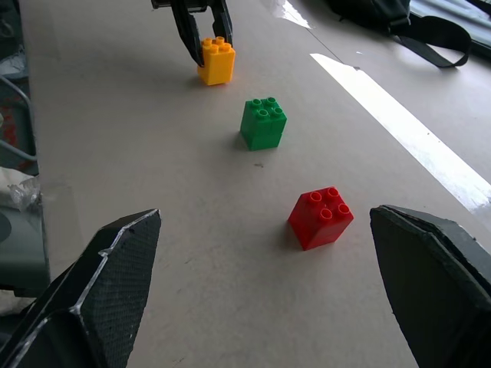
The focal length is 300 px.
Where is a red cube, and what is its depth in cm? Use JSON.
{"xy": [319, 218], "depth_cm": 20.3}
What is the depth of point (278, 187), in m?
0.261
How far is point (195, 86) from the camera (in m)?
0.333
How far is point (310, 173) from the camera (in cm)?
27.7
